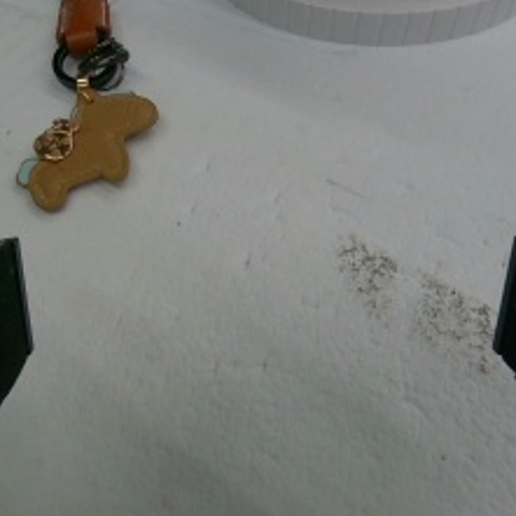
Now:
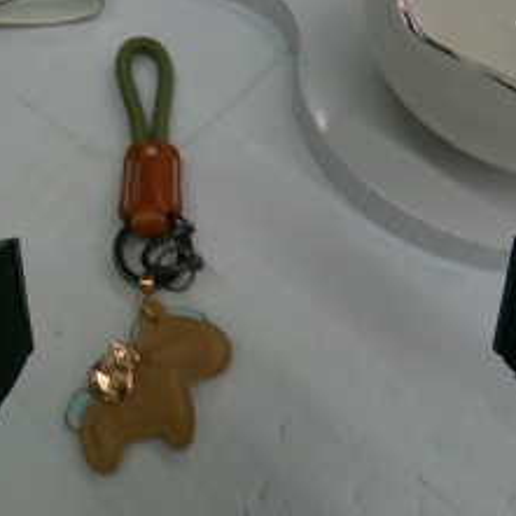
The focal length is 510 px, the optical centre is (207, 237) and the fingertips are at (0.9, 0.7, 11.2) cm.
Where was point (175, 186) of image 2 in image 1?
[103, 15]
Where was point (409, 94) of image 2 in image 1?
out of view
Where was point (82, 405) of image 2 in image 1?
[30, 167]
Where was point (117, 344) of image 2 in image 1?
[58, 120]
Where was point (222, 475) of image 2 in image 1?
[157, 200]
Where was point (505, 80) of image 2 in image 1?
out of view
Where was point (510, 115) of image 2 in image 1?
out of view
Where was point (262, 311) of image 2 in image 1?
[185, 93]
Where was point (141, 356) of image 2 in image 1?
[79, 126]
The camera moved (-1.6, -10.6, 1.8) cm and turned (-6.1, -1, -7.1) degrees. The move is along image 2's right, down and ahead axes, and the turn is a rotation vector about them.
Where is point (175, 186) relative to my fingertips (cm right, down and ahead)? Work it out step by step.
In image 1: (103, 15)
Lens distortion: small
Corrected for the turn = (103, 15) rotated by (6.1, 1, 7.1) degrees = (140, -64)
Shift in y = -64 - 186 = -250 px
Pixels from centre = -64 - 237 = -301 px
Depth = (focal length * move down - pixels from centre * move ahead) / shift = (510 * (-10.6) - (-301) * 1.8) / (-250) = (-5406 - (-541.8)) / (-250) = -4864.2 / (-250) = 19.5 cm
Right of the camera = (x - centre x) * depth / focal length = (175 - 207) * 19.5 / 510 = -1.2 cm
Down from the camera = (y - centre y) * depth / focal length = (186 - 237) * 19.5 / 510 = -1.9 cm
From the fingertips = (right, down, depth) - fingertips = (-1.2, -1.9, 19.5) - (0.9, 0.7, 11.2) = (-2.1, -2.6, 8.3) cm
If I closed now, would that point be between the fingertips? no
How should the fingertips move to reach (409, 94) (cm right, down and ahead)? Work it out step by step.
In image 1: out of view, so can't triangulate
Depth by eye: about 16.8 cm
Right of the camera = (x - centre x) * depth / focal length = (409 - 207) * 16.8 / 510 = 6.7 cm
Down from the camera = (y - centre y) * depth / focal length = (94 - 237) * 16.8 / 510 = -4.7 cm
From the fingertips = (right, down, depth) - fingertips = (6.7, -4.7, 16.8) - (0.9, 0.7, 11.2) = (5.8, -5.4, 5.6) cm
If I closed now, would that point be between the fingertips? no
